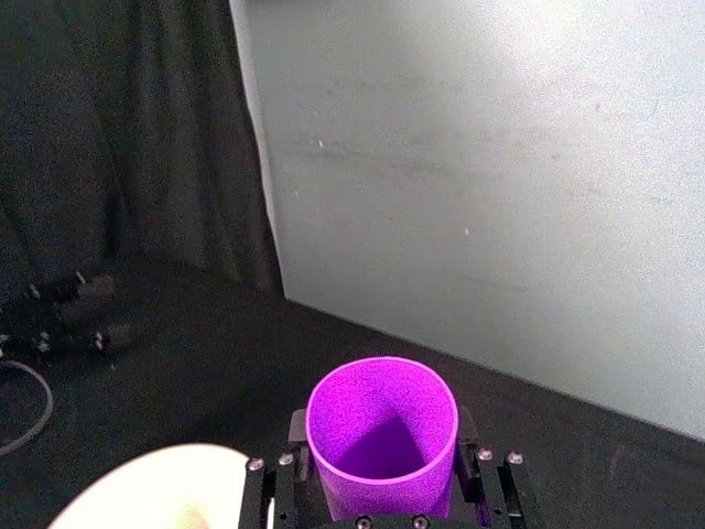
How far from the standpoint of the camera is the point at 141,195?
87.5 cm

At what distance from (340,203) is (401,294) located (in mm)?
225

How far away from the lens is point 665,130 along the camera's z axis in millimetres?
536

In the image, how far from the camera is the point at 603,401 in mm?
714

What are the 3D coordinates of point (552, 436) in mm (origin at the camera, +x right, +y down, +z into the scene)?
(179, 153, 383)

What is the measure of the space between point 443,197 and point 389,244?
155mm

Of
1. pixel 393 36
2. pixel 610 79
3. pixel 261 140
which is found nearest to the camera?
pixel 610 79

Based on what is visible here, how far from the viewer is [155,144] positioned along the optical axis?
0.859 metres

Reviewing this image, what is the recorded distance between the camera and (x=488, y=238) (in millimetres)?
730

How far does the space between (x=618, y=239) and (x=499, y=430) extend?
0.377 metres

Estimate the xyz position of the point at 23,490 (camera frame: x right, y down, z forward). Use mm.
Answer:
(-286, 197, 375)

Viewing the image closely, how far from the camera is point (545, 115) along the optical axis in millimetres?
611

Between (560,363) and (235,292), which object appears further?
(560,363)

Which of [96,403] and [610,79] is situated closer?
[96,403]

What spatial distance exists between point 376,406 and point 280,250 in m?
0.927

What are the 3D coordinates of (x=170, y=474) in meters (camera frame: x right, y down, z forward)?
(-0.125, 0.144, 0.295)

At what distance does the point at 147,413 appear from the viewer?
1.465ft

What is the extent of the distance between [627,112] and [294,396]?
54.1 cm

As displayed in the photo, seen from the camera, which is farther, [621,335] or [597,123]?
[621,335]

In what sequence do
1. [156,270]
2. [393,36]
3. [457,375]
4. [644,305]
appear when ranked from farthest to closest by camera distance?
[156,270], [393,36], [644,305], [457,375]

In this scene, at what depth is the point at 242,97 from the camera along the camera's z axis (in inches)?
35.53

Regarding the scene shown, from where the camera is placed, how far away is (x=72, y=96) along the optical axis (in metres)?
0.749
